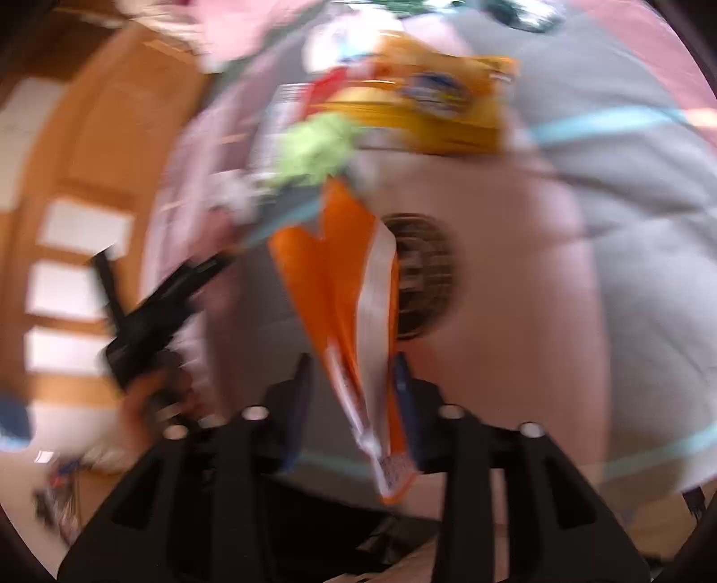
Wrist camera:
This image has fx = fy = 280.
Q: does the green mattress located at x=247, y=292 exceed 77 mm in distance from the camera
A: No green mattress in view, so I can't say.
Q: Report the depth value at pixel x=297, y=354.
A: Close to 207 mm.
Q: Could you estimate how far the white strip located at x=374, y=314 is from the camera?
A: The camera is 118 mm from the white strip located at x=374, y=314.
